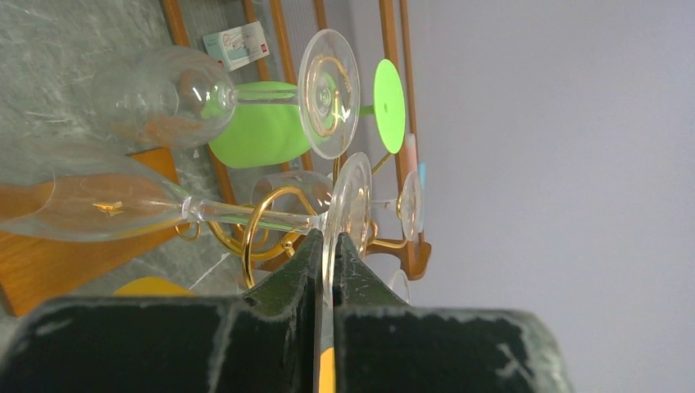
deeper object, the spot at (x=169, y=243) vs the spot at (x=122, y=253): The spot at (x=169, y=243)
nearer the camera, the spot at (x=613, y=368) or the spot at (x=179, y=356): The spot at (x=179, y=356)
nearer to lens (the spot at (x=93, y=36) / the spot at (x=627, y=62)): The spot at (x=93, y=36)
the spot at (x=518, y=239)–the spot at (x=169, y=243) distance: 63 cm
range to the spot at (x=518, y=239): 70 cm
